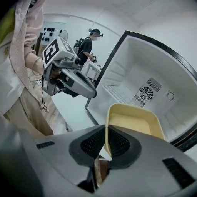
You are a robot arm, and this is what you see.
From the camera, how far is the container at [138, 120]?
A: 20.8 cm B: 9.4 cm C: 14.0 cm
C
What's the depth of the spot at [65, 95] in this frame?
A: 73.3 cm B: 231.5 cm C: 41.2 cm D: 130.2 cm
C
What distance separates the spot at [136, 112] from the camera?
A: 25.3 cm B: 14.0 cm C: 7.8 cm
B
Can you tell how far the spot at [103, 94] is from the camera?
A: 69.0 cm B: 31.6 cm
B
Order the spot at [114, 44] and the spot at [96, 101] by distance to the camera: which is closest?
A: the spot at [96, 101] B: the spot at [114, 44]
A
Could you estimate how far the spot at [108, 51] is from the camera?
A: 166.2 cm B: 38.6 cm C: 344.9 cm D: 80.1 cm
A
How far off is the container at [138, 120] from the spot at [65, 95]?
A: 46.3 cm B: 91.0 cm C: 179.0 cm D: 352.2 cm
A
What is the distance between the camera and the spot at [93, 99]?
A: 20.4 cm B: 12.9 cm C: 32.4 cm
C
